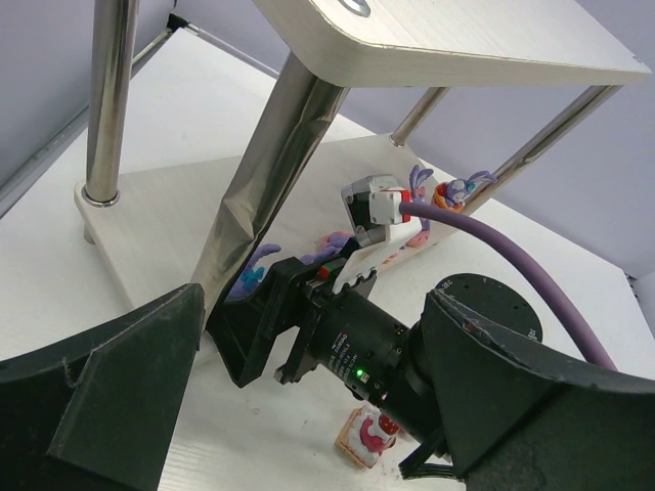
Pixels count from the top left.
Is pixel 204,20 at a shallower depth than pixel 131,279?
no
Give me the direct distance from pixel 204,20 to pixel 478,388.
802 mm
What's the distance to pixel 559,325 from the camera position?
709 mm
How far into the scene is pixel 222,341, counting from the camera?
297 mm
